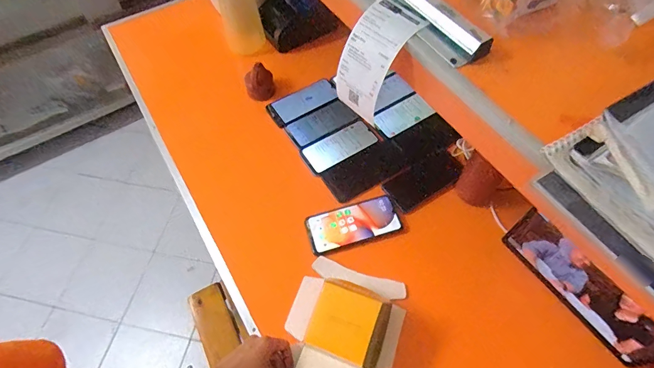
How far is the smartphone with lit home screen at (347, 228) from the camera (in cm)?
69.8
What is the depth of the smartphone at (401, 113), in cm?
82.6
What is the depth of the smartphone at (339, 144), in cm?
78.6
